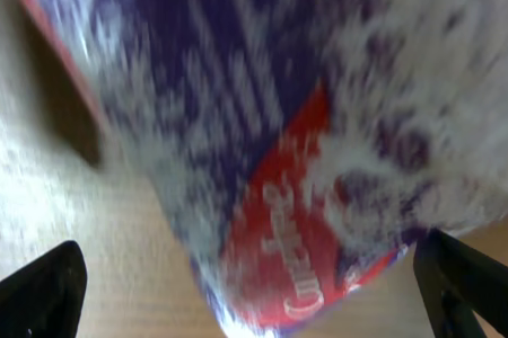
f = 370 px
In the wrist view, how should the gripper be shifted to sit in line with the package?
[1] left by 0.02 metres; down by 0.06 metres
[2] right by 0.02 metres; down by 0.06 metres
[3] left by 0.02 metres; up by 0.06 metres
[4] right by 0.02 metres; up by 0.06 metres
4
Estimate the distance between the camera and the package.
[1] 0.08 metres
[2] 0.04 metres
1
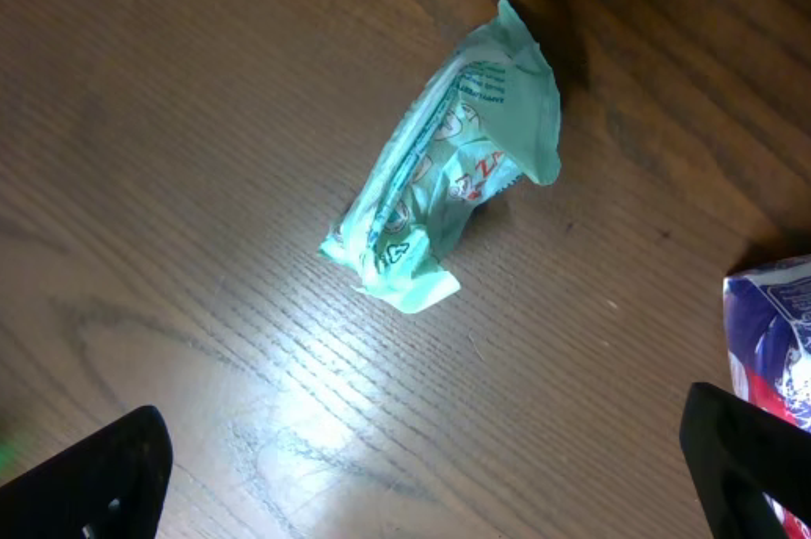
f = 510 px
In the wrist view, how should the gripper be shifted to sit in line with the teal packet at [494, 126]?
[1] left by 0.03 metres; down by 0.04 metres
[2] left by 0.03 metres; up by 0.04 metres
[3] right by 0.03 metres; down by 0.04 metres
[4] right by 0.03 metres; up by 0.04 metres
4
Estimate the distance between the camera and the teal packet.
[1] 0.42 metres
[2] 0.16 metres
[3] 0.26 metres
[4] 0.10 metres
2
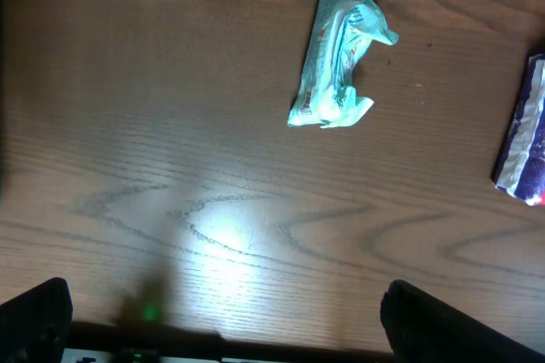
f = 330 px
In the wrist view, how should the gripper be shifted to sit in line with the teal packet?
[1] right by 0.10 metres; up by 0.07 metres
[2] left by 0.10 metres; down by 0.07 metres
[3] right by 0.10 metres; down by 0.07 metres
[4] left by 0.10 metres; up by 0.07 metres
1
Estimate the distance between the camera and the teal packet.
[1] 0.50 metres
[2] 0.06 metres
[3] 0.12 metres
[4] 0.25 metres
4
